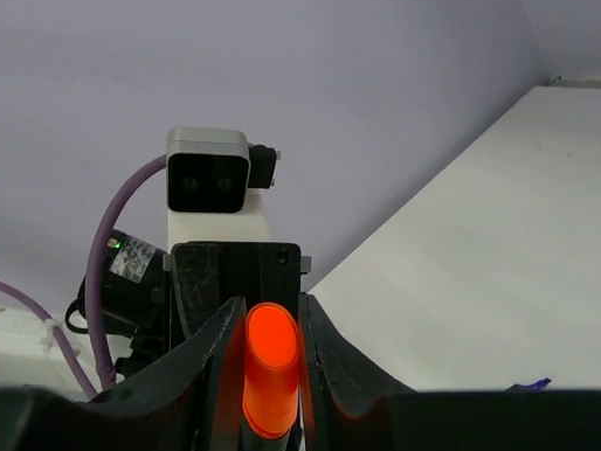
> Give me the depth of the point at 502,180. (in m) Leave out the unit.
0.676
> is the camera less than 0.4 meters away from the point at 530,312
No.
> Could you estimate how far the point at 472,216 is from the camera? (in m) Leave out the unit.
0.657
